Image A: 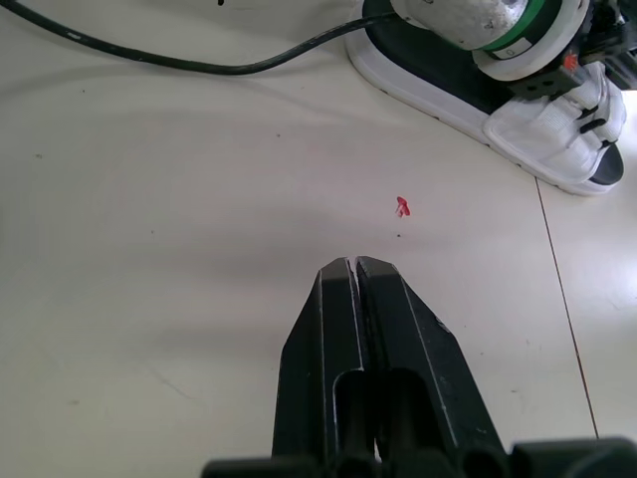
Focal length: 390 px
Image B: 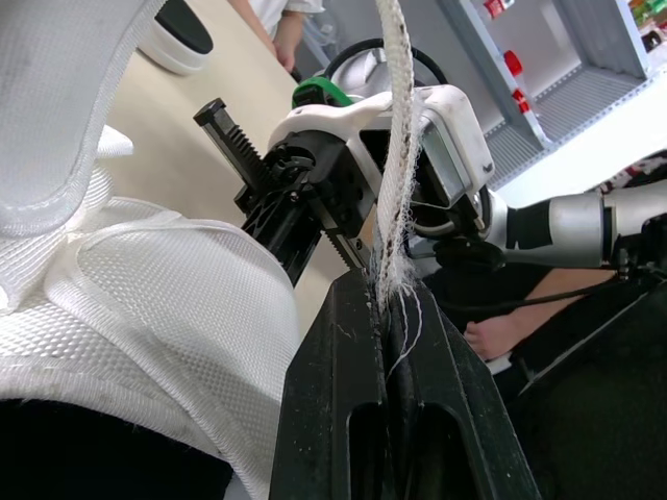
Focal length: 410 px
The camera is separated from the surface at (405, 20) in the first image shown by 24.6 centimeters.
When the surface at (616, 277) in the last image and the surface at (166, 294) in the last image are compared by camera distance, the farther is the surface at (616, 277) in the last image.
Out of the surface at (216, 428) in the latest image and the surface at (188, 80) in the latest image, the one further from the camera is the surface at (188, 80) in the latest image.
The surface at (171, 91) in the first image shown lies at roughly 19.0 centimeters from the camera.
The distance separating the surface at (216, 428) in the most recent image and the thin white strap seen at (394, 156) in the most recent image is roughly 6.0 centimeters.
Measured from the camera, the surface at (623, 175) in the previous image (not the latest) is 34.0 centimeters away.
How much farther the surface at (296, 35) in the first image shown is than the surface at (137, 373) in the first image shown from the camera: 8.9 centimeters.
